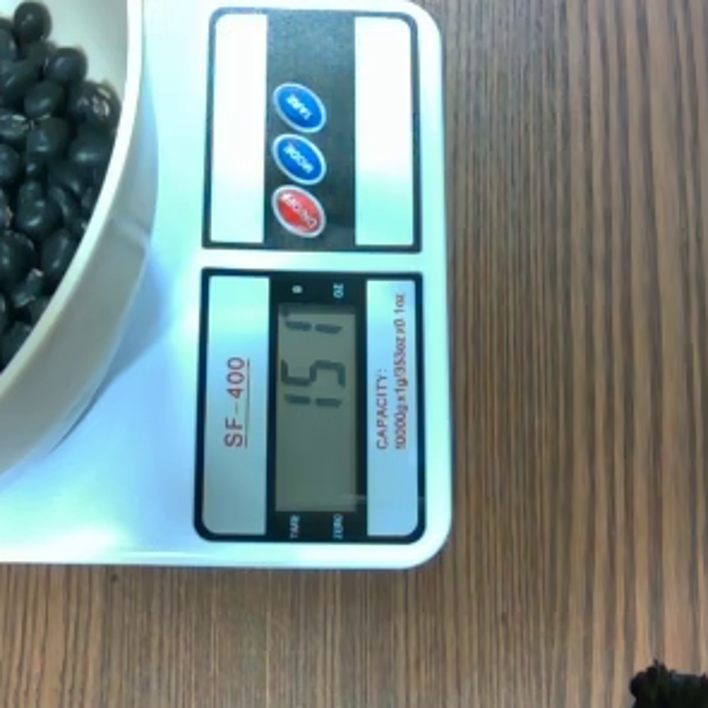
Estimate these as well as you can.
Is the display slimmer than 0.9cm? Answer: Nope
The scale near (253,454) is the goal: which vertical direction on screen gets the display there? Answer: Down
